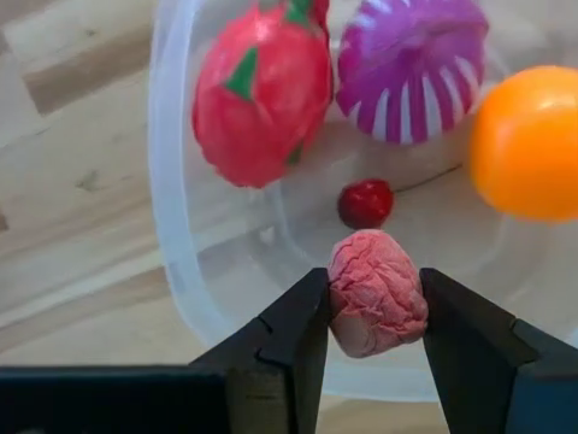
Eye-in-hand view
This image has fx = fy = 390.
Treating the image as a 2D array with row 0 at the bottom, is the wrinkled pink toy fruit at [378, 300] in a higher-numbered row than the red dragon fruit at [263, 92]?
no

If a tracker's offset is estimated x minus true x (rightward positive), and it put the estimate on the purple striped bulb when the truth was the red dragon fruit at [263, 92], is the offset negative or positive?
positive

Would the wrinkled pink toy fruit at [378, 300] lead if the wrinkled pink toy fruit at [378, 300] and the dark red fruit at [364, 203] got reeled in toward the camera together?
yes

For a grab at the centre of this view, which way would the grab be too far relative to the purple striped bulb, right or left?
left

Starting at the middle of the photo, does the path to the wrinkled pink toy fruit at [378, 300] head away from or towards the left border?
away from

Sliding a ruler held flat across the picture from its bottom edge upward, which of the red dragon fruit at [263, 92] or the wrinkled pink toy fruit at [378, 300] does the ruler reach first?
the wrinkled pink toy fruit

